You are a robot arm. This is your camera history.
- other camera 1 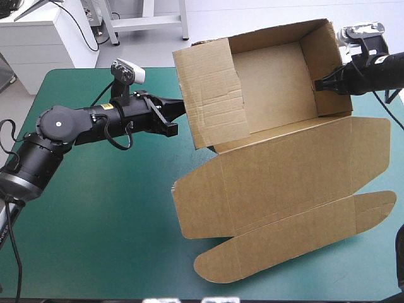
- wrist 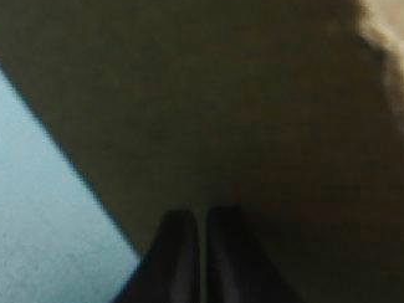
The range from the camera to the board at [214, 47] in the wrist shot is 101 mm.
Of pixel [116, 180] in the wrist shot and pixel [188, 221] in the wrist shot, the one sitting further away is pixel [116, 180] in the wrist shot.
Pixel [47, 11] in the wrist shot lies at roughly 123 mm from the camera.
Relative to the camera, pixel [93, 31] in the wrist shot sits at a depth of 117 mm.
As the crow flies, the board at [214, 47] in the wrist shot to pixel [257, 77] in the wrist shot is 9 mm.
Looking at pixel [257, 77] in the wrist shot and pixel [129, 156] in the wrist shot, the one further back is pixel [129, 156] in the wrist shot.
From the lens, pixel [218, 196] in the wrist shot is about 122 mm away.
